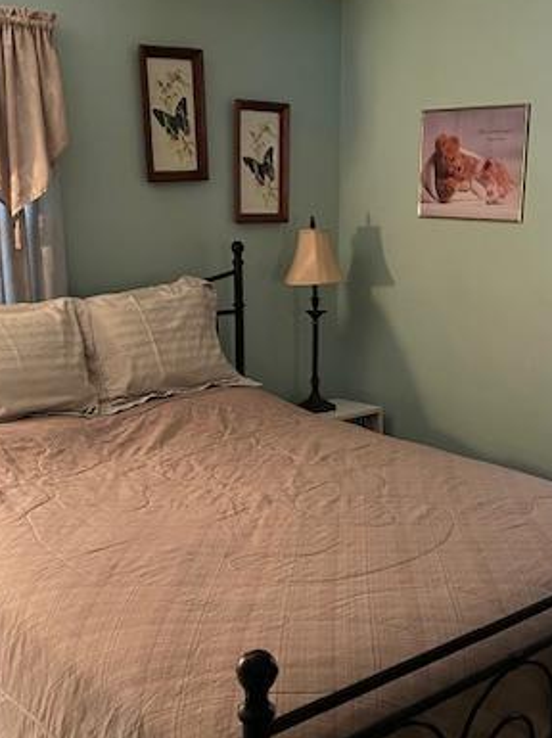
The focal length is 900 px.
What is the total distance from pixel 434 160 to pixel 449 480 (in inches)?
67.6

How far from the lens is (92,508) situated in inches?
87.9

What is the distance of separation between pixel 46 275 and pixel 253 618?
1.94m

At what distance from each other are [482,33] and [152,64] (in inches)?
49.8

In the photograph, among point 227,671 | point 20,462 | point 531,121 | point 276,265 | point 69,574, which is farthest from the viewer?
point 276,265

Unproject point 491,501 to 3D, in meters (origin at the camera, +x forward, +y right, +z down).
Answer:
(2.31, 0.56, 0.34)

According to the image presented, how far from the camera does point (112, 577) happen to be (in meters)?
1.85

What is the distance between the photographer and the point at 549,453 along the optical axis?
343 centimetres

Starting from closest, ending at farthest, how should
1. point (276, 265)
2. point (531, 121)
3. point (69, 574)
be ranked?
point (69, 574)
point (531, 121)
point (276, 265)

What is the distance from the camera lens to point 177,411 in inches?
118

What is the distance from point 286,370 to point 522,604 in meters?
2.46

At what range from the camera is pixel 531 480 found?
8.23 feet

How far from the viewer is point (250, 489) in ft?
7.85

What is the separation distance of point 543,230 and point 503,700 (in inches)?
86.8

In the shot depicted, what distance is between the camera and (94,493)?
2.34 meters

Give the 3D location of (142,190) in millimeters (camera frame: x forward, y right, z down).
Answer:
(3547, -511, -685)

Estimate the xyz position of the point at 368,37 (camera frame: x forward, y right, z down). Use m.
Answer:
(3.93, 0.40, -1.43)

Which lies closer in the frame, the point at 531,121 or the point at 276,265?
the point at 531,121

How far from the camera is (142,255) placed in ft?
11.7

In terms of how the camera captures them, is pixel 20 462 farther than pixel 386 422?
No

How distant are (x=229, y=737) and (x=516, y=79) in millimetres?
2806

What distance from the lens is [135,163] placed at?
11.5ft
